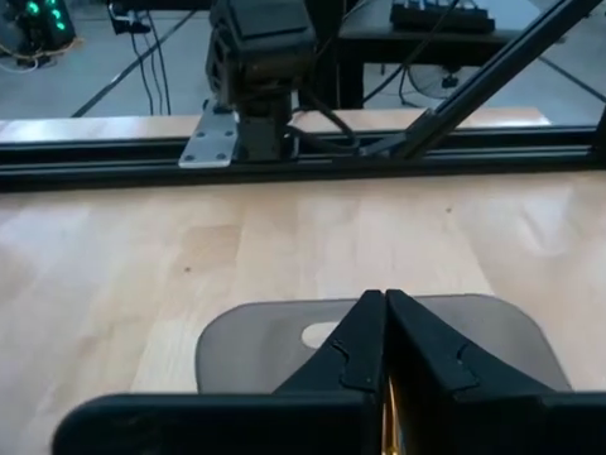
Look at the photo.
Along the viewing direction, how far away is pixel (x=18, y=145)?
0.461 meters
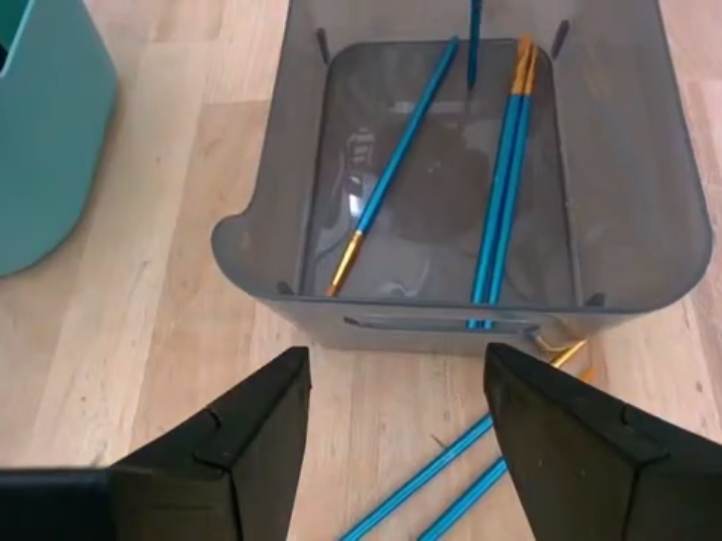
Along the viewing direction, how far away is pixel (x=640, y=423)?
0.069 meters
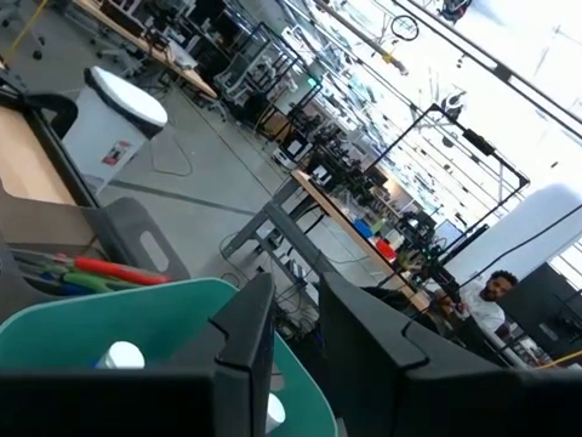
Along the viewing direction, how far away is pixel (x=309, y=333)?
2.410 meters
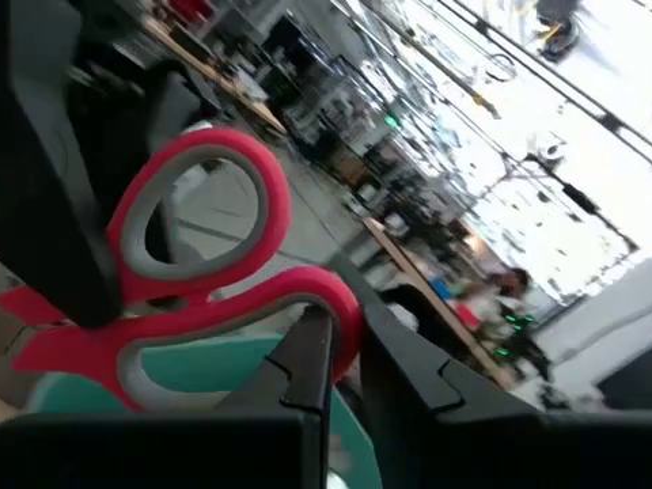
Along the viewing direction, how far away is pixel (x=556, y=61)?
3.870 meters
